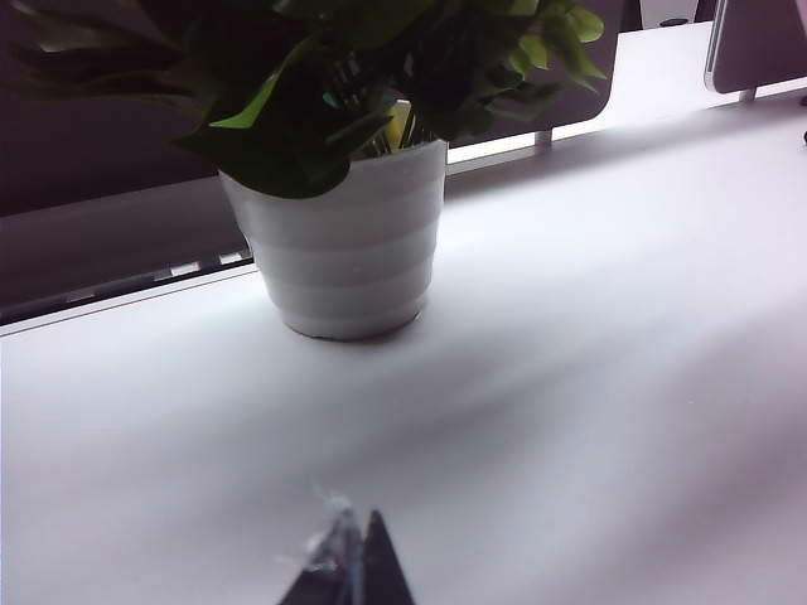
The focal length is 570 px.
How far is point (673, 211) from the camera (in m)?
0.55
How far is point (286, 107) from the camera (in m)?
0.25
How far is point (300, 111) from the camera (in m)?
0.25
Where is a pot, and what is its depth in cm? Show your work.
Position in the image: (343, 255)
Opposite edges: (257, 262), (436, 234)
Size in the image = √((436 - 257)² + (262 - 234)²) = 181 px
Actual size ≈ 11.9 cm
Depth = focal length × actual size / size in the image = 570 × 11.9 / 181 = 37.5 cm
